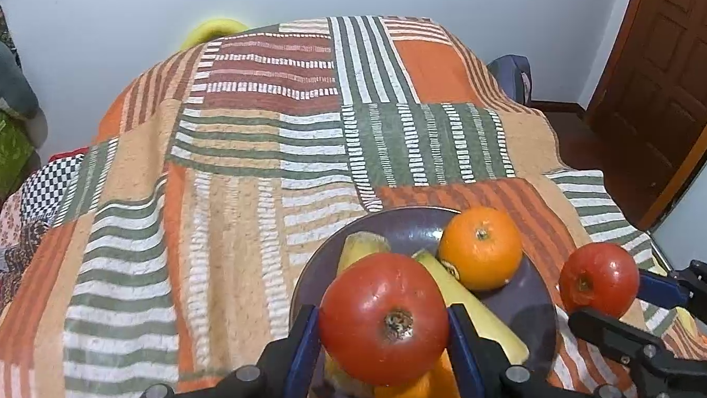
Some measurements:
I'm trying to tell which is farther from the camera, the dark plate @ x=521, y=304 or the large red tomato @ x=382, y=312. Reply in plain English.
=> The dark plate is farther.
I'm curious how wide the large red tomato @ x=382, y=312 is. A rough figure will do. Reply in plain English.
=> Best guess: 4cm.
Camera-to-striped bedspread @ x=155, y=253 range? A rough figure will do. Reply in plain English.
=> 23cm, roughly.
